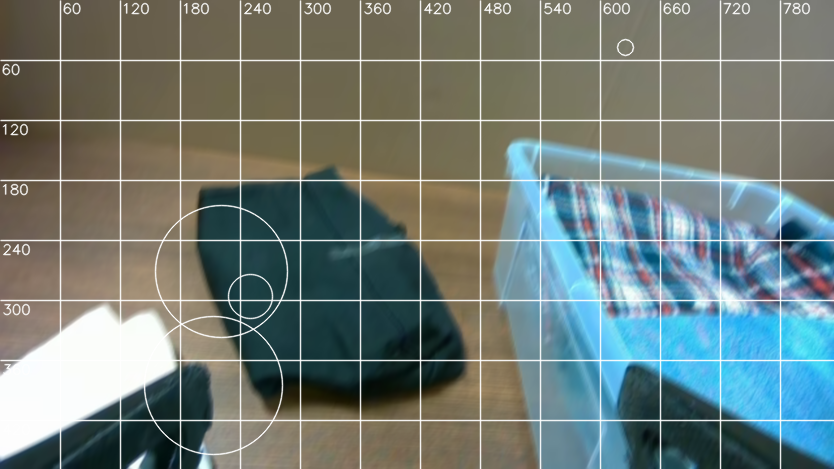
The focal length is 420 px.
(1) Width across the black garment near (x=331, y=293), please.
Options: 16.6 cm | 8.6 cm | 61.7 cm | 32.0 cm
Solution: 16.6 cm
